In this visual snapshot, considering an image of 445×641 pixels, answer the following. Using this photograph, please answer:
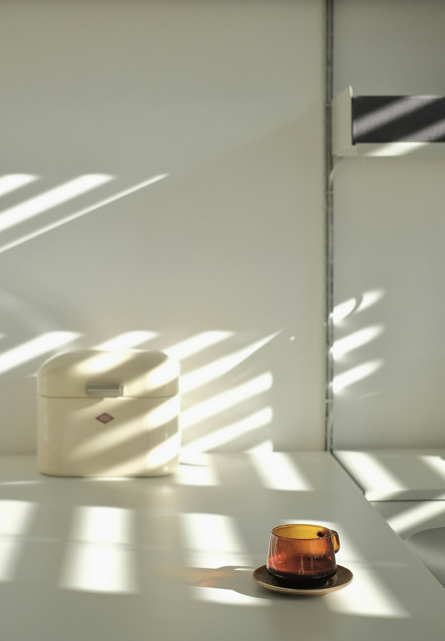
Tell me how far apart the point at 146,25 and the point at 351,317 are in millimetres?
1010

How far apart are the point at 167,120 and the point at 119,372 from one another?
28.9 inches

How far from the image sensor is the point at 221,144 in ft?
6.68

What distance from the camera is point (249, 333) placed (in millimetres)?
2082

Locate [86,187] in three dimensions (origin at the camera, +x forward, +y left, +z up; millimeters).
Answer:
(2025, 384, 376)

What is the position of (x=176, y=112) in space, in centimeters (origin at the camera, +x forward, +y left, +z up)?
(202, 13, 59)

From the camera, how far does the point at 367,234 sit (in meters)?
2.09

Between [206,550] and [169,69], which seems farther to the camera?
[169,69]

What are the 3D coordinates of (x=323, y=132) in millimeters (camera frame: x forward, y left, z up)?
(2061, -289, 538)

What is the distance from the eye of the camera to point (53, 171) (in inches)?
79.4

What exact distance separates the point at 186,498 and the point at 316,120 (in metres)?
1.12

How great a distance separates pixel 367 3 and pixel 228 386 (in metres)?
1.17

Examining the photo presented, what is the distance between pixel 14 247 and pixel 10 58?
20.5 inches

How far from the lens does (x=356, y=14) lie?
2.06m

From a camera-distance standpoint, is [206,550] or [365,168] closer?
[206,550]

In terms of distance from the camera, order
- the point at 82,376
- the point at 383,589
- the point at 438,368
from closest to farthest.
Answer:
the point at 383,589 → the point at 82,376 → the point at 438,368

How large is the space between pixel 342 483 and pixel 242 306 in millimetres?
592

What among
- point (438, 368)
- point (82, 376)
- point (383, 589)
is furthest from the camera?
point (438, 368)

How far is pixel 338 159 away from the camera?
6.70 ft

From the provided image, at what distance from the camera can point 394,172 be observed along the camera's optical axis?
209 centimetres

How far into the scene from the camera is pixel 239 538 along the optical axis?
1.38 meters

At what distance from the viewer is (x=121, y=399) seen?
1.80m

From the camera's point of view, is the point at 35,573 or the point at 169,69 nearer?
the point at 35,573
